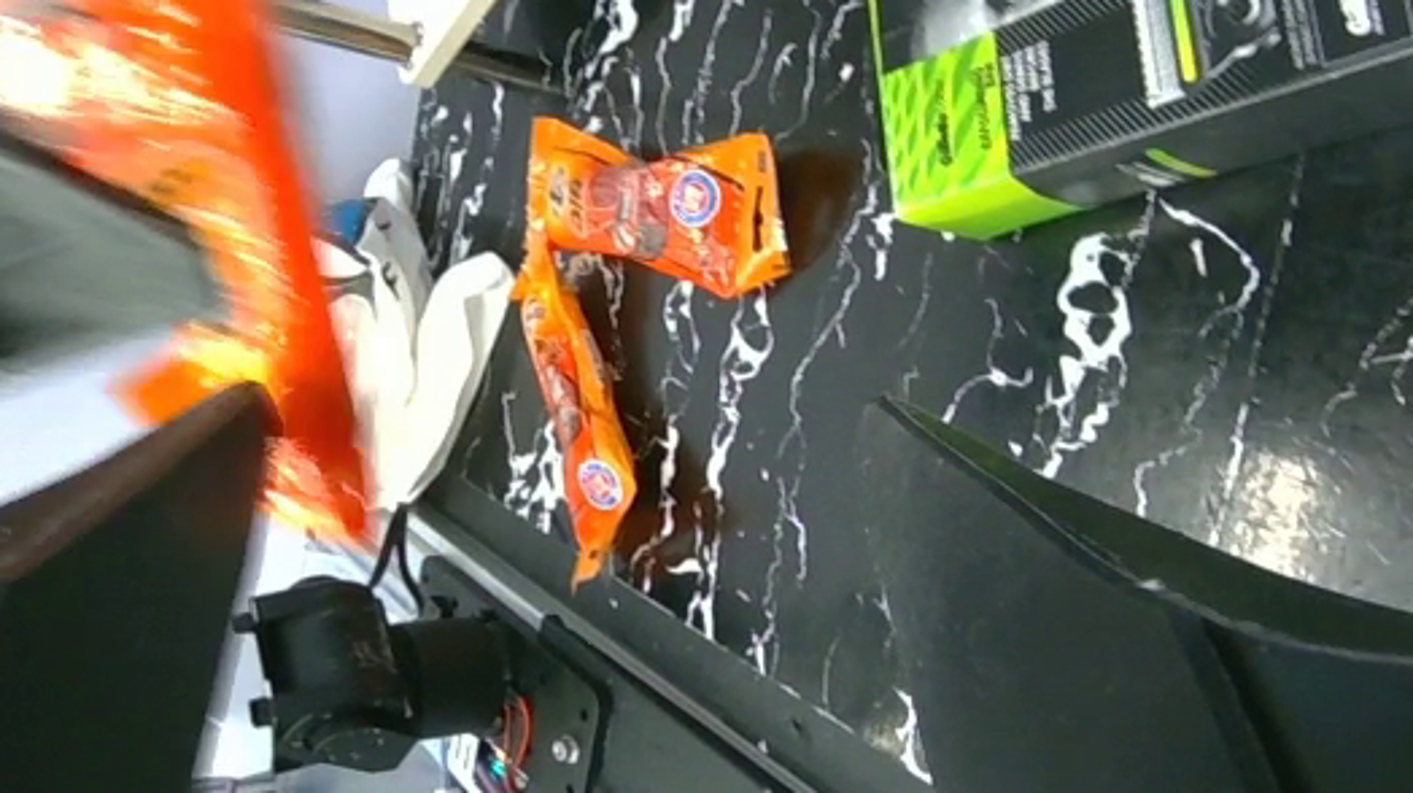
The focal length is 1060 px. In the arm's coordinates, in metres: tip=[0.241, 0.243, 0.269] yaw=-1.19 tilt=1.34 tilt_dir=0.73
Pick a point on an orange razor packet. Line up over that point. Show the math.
Orange razor packet: pixel (694, 214)
Spot straight below the gripper: (1329, 495)
Gap right in the image ≈ -0.215 m
Gap up in the image ≈ 0.140 m
Image right, in the arm's axes = (cos(yaw), sin(yaw)) = (cos(-1.19), sin(-1.19)) = (0.372, -0.928)
Image up, in the arm's axes = (-sin(yaw), cos(yaw)) = (0.928, 0.372)
Move = gap right × image right + gap up × image up = -0.215 × (0.372, -0.928) + 0.140 × (0.928, 0.372) = (0.050, 0.252) m
New position = tip + move = (0.241, 0.243) + (0.050, 0.252) = (0.291, 0.495) m
Distance to move = √(0.050² + 0.252²) = 0.257 m
Lined up to begin with (within 0.02 m)? 0.257 ≥ 0.02, so no
